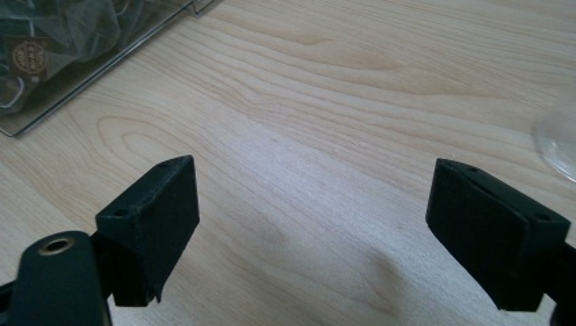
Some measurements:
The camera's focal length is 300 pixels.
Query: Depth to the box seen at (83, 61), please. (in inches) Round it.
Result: 7in
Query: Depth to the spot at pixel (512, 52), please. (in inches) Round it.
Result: 7in
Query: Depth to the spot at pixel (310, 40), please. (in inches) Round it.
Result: 8in
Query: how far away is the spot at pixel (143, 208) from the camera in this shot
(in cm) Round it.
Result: 6cm
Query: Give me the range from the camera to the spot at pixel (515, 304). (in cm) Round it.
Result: 7cm
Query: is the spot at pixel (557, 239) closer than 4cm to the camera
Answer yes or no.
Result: No
